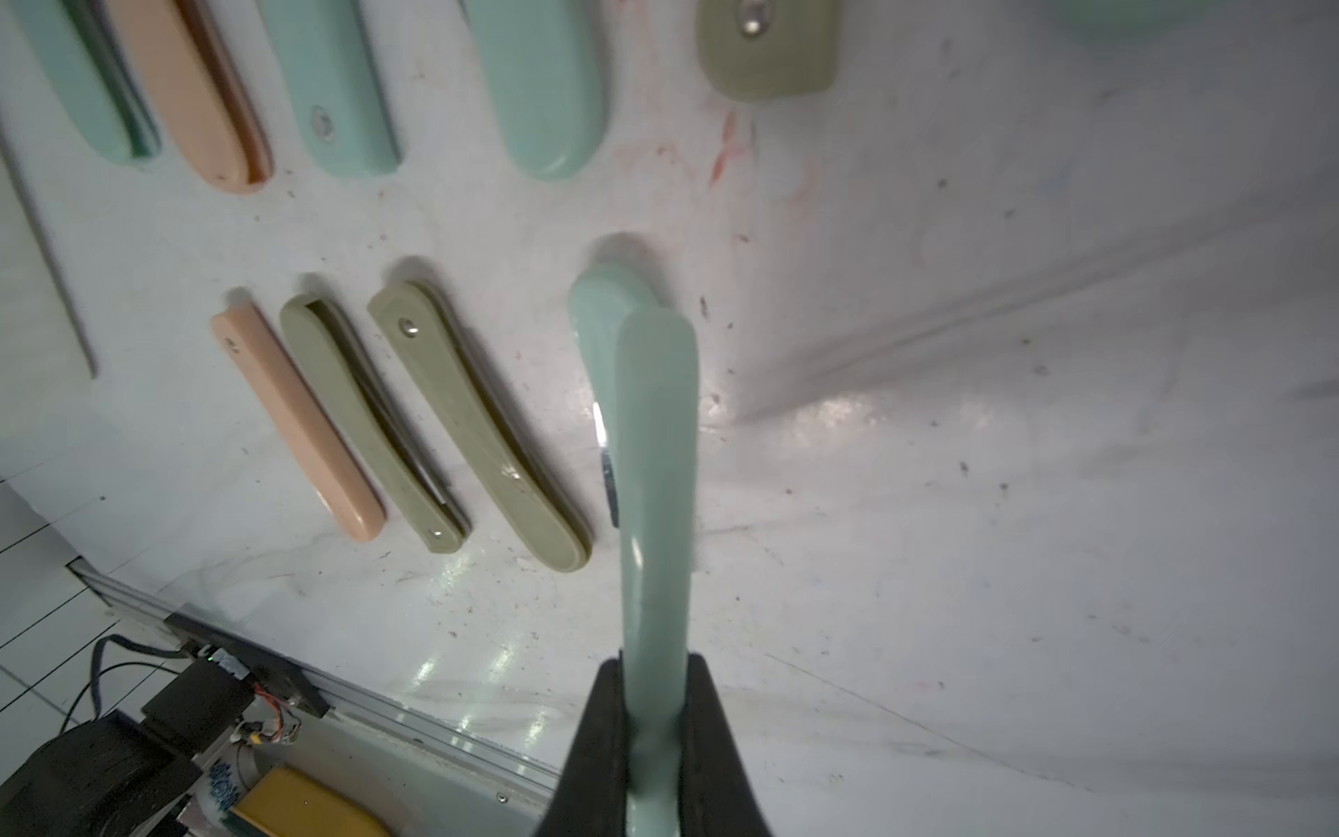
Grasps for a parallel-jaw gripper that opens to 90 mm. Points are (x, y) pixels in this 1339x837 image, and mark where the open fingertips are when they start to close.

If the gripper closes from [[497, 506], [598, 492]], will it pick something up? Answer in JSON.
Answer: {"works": true}

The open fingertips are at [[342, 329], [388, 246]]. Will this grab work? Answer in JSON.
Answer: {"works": false, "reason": "slips"}

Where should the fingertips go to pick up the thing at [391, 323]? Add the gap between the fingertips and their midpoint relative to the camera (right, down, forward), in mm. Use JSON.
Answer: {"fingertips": [[441, 465], [572, 400]], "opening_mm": 69, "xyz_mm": [-48, 6, 150]}

